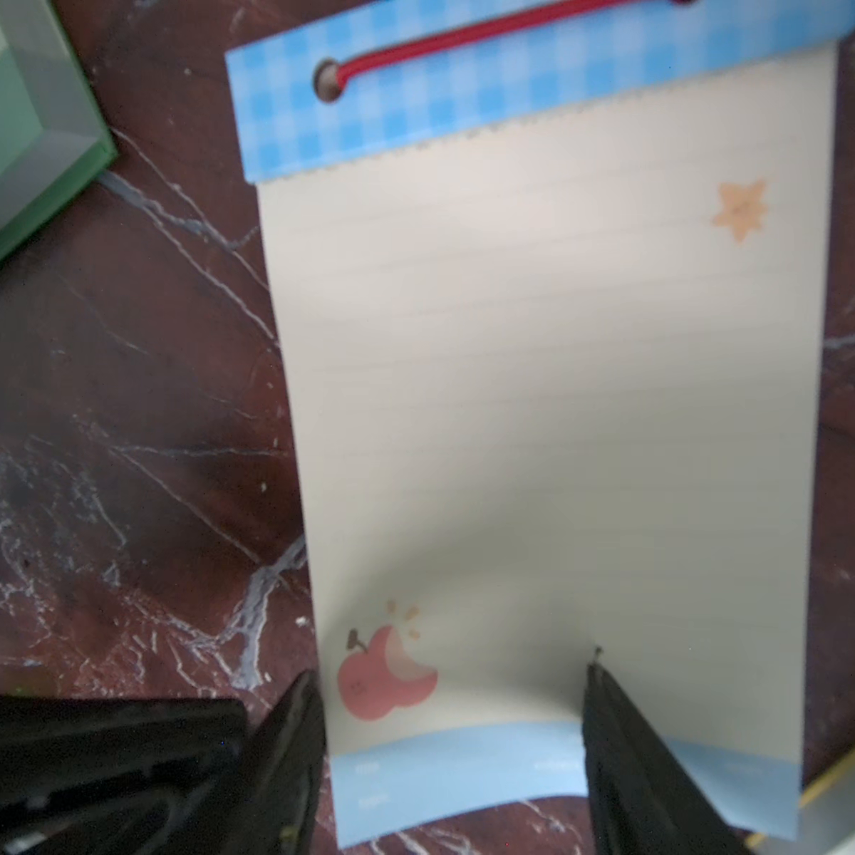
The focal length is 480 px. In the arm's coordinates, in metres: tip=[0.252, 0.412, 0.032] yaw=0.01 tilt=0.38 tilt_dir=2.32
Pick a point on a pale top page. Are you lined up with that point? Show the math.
Pale top page: at (548, 289)
Going straight down, the gripper lands at: (460, 671)
Error right in the picture: about 0.016 m
Error up in the picture: about 0.073 m
Picture right, in the arm's axes = (cos(yaw), sin(yaw)) = (cos(0.01), sin(0.01)) = (1.000, 0.010)
Picture up, in the arm's axes = (-sin(yaw), cos(yaw)) = (-0.010, 1.000)
Move = error right * picture right + error up * picture up = 0.016 * (1.000, 0.010) + 0.073 * (-0.010, 1.000) = (0.015, 0.073) m
Goal = tip + move = (0.252, 0.412) + (0.015, 0.073) = (0.267, 0.485) m
Length of the move = sqrt(0.015^2 + 0.073^2) = 0.075 m
Lined up (within 0.02 m)? 0.075 >= 0.02, so no
